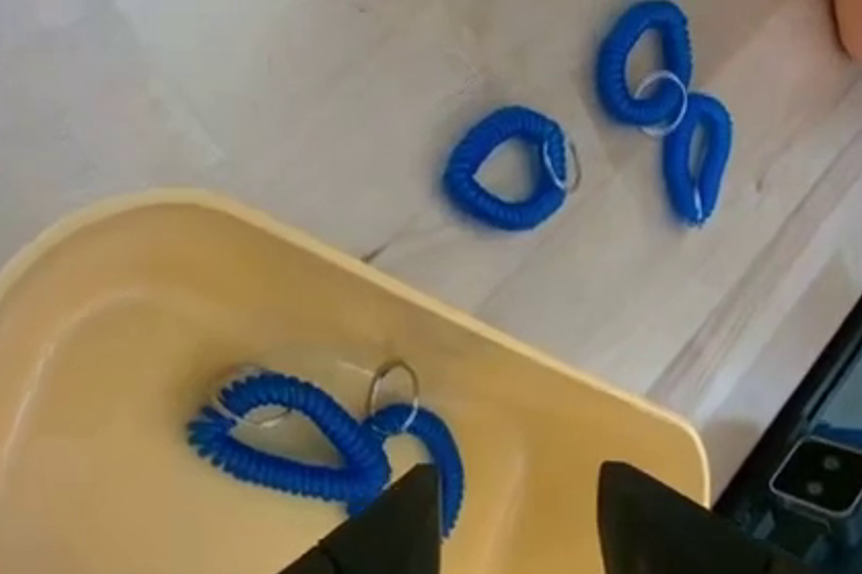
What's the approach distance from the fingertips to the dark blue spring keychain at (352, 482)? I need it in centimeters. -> Around 10.0 cm
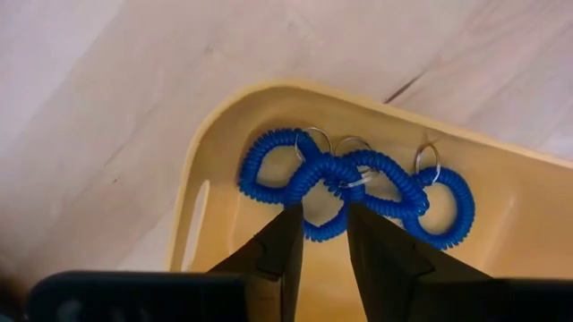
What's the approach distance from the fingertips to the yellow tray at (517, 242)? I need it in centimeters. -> Around 5.9 cm
